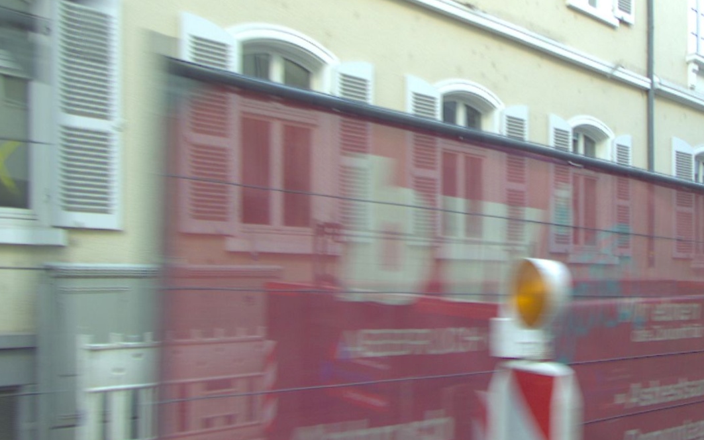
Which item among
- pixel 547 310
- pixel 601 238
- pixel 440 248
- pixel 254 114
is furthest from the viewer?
pixel 601 238

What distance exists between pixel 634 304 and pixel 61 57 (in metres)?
2.33

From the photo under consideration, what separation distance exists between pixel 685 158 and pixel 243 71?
1254 centimetres

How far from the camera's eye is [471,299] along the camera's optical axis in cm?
205

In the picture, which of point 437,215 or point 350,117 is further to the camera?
point 437,215

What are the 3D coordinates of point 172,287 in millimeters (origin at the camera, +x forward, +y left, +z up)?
(1630, 437, -160)

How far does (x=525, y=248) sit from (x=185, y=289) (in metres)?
1.19

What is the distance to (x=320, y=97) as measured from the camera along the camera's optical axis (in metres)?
1.70

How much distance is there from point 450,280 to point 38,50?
1259 mm

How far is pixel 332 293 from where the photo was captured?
1778 mm

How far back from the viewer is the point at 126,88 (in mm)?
1358

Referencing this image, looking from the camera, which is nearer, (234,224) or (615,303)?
(234,224)

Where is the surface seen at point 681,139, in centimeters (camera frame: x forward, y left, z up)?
(1212, -618, 145)

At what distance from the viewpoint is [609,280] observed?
2615 mm

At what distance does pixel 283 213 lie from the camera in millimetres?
1634

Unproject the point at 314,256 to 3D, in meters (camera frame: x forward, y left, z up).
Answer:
(1.68, 0.09, -0.09)

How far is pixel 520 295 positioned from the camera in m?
2.24

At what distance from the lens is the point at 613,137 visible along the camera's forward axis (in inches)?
430

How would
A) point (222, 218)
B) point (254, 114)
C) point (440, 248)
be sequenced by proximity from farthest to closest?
1. point (440, 248)
2. point (254, 114)
3. point (222, 218)

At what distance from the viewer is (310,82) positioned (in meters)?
1.64

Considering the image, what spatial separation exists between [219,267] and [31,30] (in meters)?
0.64

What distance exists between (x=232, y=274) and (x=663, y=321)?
213 centimetres
